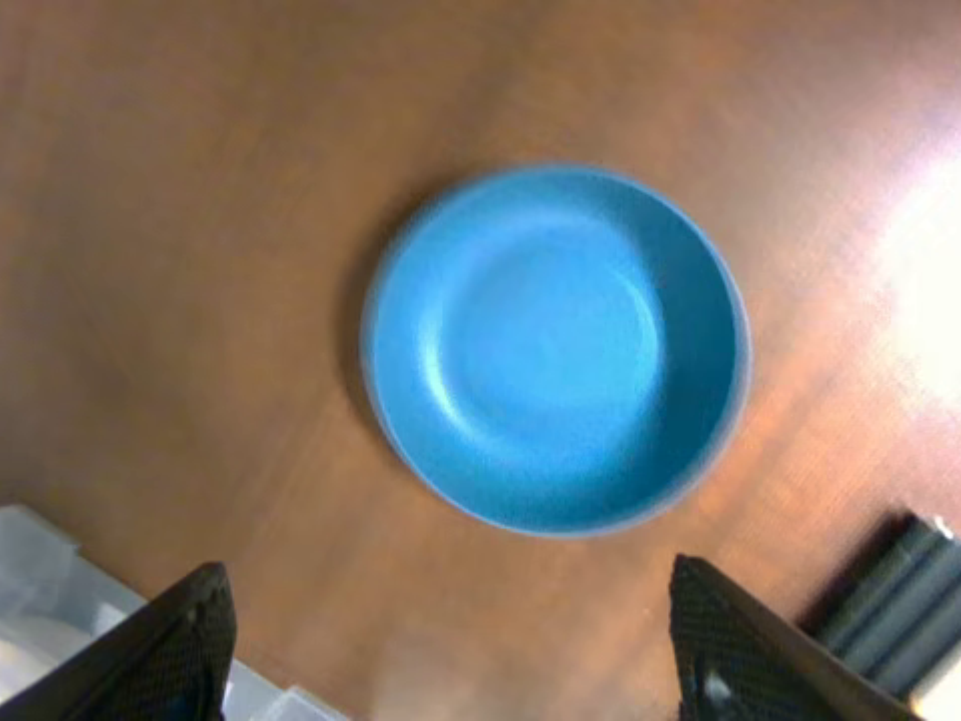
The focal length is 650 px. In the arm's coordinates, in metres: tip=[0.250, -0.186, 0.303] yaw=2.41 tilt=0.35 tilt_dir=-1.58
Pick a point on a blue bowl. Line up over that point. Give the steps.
Blue bowl: at (555, 333)
Where the gripper would land: (562, 334)
Offset right in the image: about -0.003 m
Offset up in the image: about 0.001 m
Image right, in the arm's axes = (cos(yaw), sin(yaw)) = (cos(2.41), sin(2.41)) = (-0.744, 0.668)
Image up, in the arm's axes = (-sin(yaw), cos(yaw)) = (-0.668, -0.744)
Move = offset right * image right + offset up * image up = -0.003 * (-0.744, 0.668) + 0.001 * (-0.668, -0.744) = (0.002, -0.003) m
Target = tip + move = (0.250, -0.186) + (0.002, -0.003) = (0.252, -0.189) m
Length of the move = sqrt(0.002^2 + (-0.003)^2) = 0.004 m
Lined up before moving (within 0.02 m)? 0.004 < 0.02, so yes
